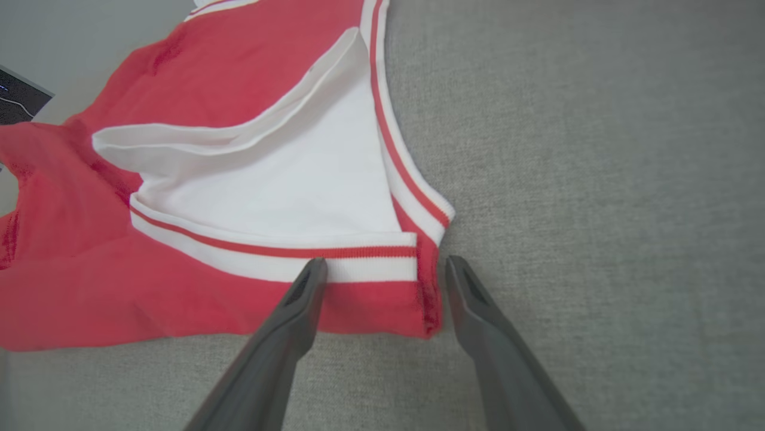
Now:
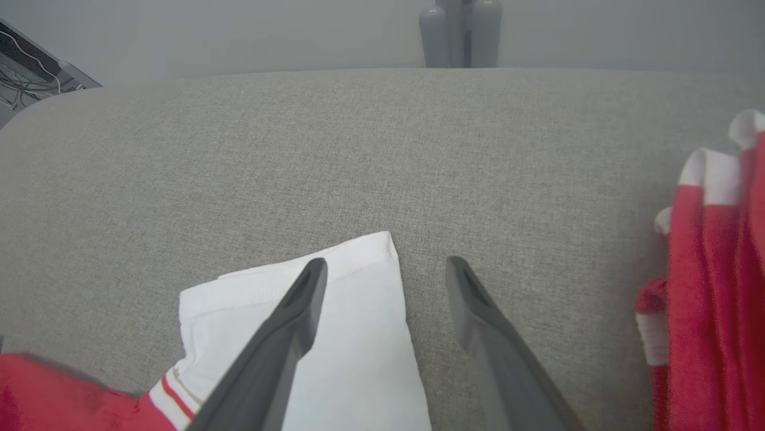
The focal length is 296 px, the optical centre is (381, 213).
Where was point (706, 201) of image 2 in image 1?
out of view
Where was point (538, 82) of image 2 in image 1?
out of view
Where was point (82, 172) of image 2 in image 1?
[100, 85]
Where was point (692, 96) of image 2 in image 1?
out of view
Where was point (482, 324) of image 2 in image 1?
on the gripper
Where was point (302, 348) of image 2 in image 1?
on the gripper
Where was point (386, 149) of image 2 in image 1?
out of view
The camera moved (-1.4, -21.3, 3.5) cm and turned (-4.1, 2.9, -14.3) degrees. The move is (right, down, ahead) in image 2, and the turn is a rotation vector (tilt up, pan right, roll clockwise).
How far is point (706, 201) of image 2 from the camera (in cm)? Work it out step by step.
Same point in image 1: out of view, so can't triangulate
Depth ≈ 10.0 cm
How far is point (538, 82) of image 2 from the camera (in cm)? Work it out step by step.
Same point in image 1: out of view, so can't triangulate
Depth ≈ 19.0 cm
